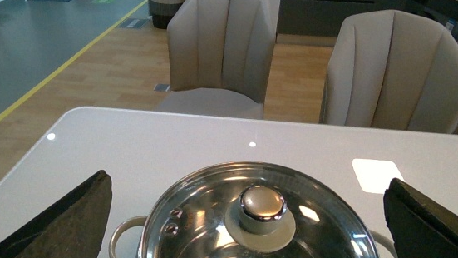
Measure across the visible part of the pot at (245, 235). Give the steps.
Actual size ~ 32.0 cm
Opposite edges: (112, 236), (381, 236)
Apparent size = 381 - 112 = 269 px
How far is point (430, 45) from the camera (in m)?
1.11
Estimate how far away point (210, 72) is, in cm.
161.7
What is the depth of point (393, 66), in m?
1.16
